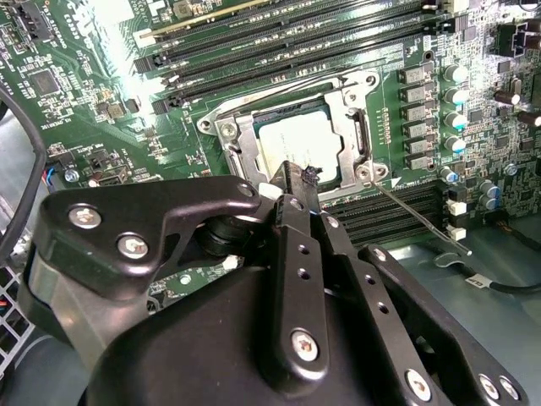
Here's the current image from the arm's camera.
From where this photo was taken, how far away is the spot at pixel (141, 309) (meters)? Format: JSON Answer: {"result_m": 0.070}
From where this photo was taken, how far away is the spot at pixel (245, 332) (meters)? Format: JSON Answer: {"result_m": 0.069}
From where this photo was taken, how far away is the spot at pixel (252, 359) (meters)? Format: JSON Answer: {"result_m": 0.064}
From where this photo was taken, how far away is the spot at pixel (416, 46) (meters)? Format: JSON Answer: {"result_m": 0.175}
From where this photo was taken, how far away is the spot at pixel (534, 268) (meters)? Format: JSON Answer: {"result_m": 0.195}
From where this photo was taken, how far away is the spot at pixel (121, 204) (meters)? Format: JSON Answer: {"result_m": 0.080}
